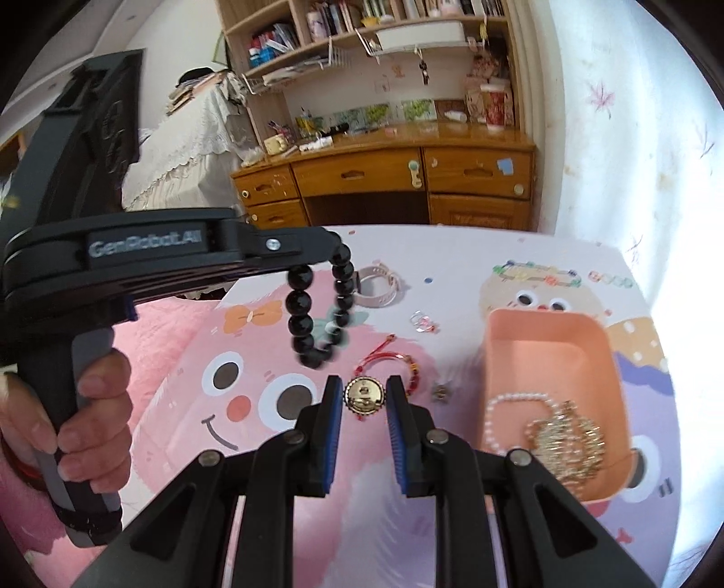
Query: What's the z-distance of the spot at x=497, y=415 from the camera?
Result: Approx. 21.1 centimetres.
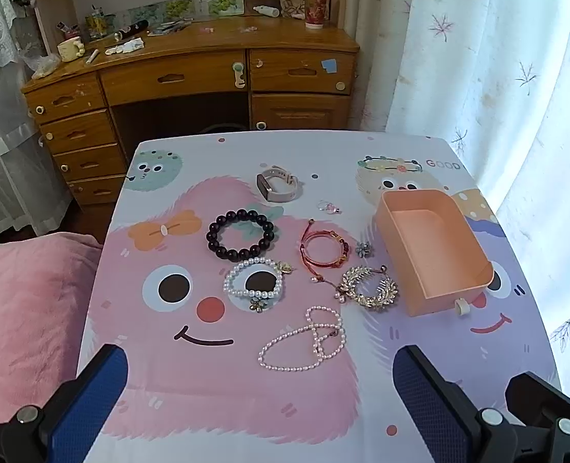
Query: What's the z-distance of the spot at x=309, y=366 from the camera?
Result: Approx. 32.5 centimetres.
